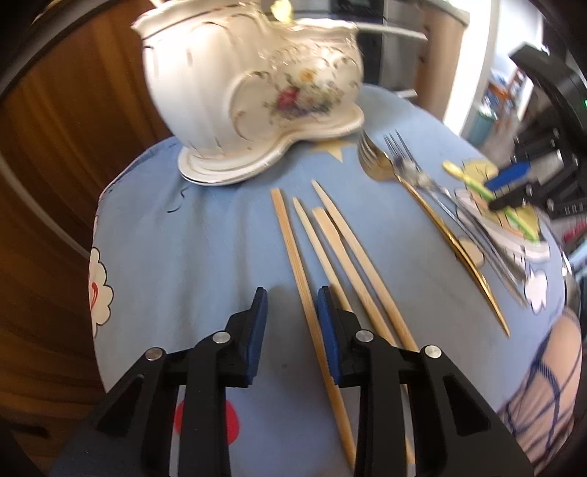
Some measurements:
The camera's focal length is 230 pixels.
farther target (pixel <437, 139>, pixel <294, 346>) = Pixel <437, 139>
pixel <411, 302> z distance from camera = 4.6 in
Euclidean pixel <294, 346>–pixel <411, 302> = 2.9 in
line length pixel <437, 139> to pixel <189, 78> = 10.1 in
